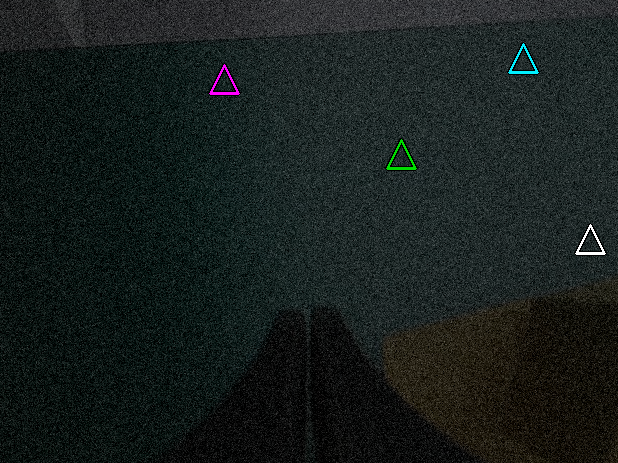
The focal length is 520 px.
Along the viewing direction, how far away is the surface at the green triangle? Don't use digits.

Forty-seven centimetres.

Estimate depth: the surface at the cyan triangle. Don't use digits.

Fifty-three centimetres.

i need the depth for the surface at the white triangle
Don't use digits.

Forty-four centimetres.

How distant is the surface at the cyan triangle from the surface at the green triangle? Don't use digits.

Eighteen centimetres.

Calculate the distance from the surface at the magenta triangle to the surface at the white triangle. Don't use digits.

Thirty-five centimetres.

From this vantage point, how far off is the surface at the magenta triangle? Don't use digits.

Forty-nine centimetres.

